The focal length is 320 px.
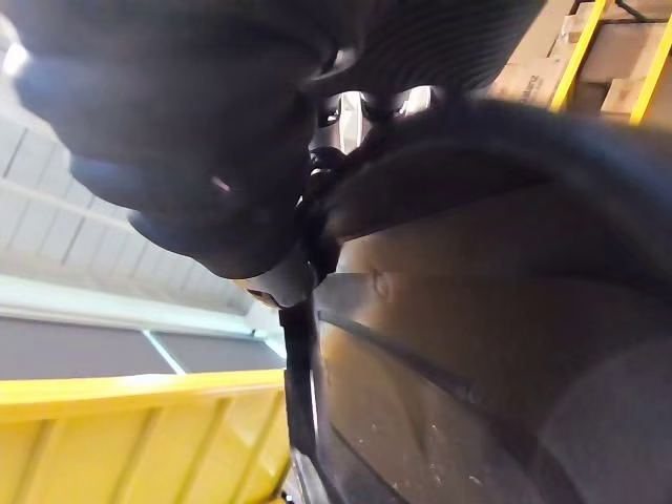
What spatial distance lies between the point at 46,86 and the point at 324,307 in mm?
73

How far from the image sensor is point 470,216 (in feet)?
0.20

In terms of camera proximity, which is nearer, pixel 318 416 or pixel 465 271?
pixel 465 271

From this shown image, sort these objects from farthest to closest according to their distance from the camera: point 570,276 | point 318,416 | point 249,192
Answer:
point 318,416, point 249,192, point 570,276

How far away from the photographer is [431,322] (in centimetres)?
6.6

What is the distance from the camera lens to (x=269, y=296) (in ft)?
0.39

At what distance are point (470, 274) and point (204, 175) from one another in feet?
0.19

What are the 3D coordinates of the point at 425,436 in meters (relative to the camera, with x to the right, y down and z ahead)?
(0.021, 0.037, 0.068)

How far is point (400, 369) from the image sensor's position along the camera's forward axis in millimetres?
72

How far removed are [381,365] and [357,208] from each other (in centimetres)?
3.8

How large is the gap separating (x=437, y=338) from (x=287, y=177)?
0.164 ft

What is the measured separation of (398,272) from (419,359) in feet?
0.06

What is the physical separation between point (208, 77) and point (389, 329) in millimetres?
60

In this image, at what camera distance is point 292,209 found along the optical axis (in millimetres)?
87

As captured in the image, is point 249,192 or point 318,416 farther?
point 318,416

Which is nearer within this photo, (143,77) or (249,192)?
(143,77)

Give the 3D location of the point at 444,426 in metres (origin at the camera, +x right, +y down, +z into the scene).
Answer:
(0.023, 0.033, 0.064)

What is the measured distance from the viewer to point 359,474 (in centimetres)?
8.5

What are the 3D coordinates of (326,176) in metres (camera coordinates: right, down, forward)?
(0.000, -0.024, 0.086)

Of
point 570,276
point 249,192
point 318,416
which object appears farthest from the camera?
point 318,416

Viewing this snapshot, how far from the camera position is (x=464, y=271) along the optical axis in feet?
0.21

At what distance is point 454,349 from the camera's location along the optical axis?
0.207 feet

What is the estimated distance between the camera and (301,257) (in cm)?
10.0
